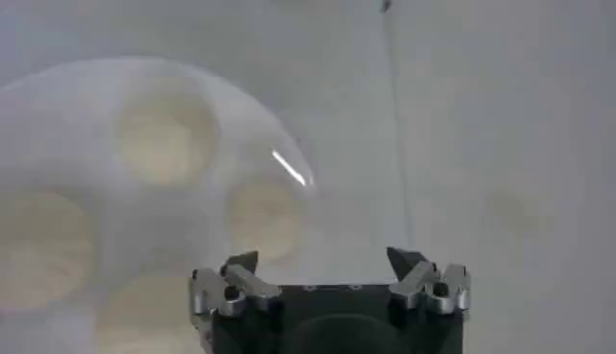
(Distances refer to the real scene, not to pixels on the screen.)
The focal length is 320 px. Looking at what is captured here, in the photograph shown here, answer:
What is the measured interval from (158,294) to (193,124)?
153 mm

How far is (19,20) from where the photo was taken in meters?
0.24

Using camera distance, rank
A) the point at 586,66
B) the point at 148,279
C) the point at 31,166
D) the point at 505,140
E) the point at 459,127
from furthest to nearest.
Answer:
the point at 459,127
the point at 505,140
the point at 586,66
the point at 148,279
the point at 31,166

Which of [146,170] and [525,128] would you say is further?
[525,128]

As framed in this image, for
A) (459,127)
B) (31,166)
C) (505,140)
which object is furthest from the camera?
(459,127)

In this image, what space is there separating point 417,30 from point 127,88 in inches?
16.91

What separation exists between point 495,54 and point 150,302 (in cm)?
47.1

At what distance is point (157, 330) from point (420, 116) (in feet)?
1.42

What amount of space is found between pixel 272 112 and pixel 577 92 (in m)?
0.33

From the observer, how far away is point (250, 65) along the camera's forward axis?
1.179 ft

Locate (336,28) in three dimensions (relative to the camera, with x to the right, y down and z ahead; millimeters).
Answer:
(38, -224, 458)

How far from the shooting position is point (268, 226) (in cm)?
32.7

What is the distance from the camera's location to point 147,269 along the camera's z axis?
0.850ft

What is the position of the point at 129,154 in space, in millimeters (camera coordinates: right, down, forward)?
(-153, -23, 263)

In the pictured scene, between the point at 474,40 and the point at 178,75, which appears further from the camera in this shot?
the point at 474,40

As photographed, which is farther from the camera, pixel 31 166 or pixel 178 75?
pixel 178 75

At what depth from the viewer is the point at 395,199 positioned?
1.557 feet

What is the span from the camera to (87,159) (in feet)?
0.80

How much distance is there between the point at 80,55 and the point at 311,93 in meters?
0.24

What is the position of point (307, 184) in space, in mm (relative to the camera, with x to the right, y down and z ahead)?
(-3, 3, 346)

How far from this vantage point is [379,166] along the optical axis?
0.46 meters

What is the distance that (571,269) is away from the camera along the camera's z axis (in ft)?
1.06

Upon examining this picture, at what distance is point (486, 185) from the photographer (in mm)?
397
